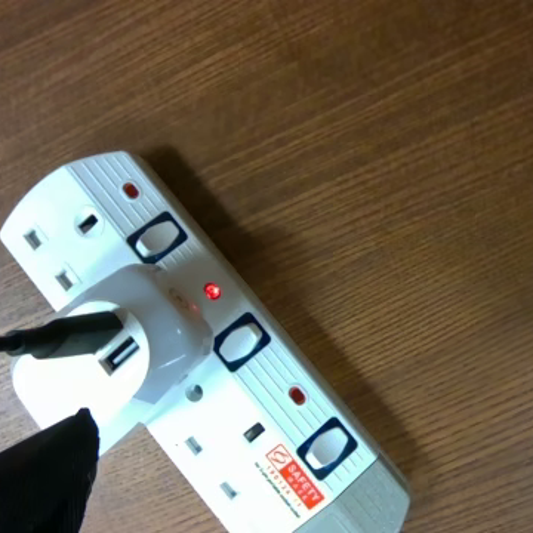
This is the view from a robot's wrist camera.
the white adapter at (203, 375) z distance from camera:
19.1 centimetres
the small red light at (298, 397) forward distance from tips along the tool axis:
8.1 centimetres
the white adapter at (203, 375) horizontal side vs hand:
left
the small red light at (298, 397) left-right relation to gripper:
left
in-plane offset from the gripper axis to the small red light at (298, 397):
1.3 centimetres to the left / 5.7 centimetres down
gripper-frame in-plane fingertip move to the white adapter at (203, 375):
5.0 centimetres to the left / 4.8 centimetres down
